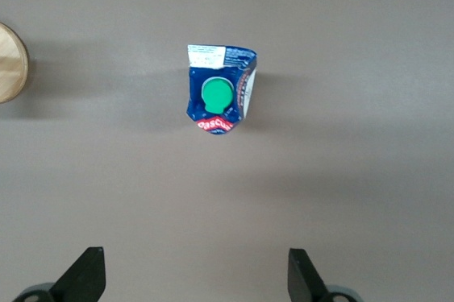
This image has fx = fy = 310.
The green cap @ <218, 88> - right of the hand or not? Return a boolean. true
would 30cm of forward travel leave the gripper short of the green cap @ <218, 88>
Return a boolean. false
